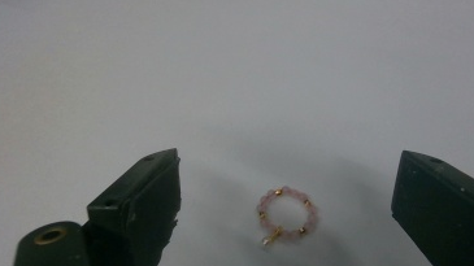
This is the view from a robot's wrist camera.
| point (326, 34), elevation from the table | 0 cm |
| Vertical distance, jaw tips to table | 3 cm |
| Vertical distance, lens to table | 13 cm |
